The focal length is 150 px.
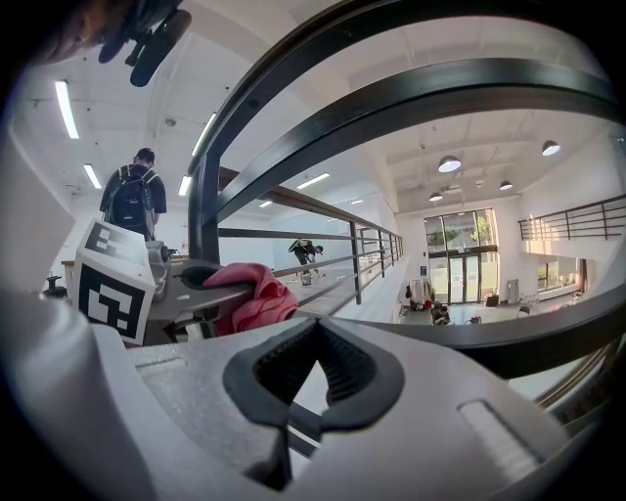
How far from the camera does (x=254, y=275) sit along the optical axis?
0.546 feet

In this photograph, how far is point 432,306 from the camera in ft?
17.619

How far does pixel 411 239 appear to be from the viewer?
600.4 centimetres

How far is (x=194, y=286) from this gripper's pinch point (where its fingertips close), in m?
0.126

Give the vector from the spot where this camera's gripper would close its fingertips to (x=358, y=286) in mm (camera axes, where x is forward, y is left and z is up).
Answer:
(1241, -391, -314)

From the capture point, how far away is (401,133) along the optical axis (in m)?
2.536

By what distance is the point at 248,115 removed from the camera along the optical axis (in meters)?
0.207

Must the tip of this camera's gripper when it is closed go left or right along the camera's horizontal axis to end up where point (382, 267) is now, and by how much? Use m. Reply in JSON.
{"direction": "right", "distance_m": 1.111}

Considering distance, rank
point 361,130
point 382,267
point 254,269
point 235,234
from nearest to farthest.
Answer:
point 361,130 < point 254,269 < point 235,234 < point 382,267

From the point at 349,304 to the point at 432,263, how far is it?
6373 millimetres

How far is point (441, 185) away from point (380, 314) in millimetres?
6051

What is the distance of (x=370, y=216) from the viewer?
441.0cm

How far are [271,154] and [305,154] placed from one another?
4.1cm

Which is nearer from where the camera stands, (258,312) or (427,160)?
(258,312)

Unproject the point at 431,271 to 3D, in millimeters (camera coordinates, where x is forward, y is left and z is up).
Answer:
(5589, -5060, -1072)

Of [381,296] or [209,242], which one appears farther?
[381,296]

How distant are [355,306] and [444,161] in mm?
3258

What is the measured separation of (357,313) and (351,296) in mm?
159

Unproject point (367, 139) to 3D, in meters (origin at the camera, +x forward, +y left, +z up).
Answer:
(0.106, -0.042, 0.092)

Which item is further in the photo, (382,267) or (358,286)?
(382,267)

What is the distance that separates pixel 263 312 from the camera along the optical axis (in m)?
0.155

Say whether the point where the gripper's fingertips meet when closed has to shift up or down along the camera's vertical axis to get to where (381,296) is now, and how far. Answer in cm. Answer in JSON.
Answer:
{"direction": "down", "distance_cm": 51.1}

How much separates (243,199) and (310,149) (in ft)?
0.426

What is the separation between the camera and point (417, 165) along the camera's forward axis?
3650 millimetres

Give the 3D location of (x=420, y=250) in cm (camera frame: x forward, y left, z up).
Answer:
(582.0, -453.9, -15.9)

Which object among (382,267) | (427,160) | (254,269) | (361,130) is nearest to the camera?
(361,130)

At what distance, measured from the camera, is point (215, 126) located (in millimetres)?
235
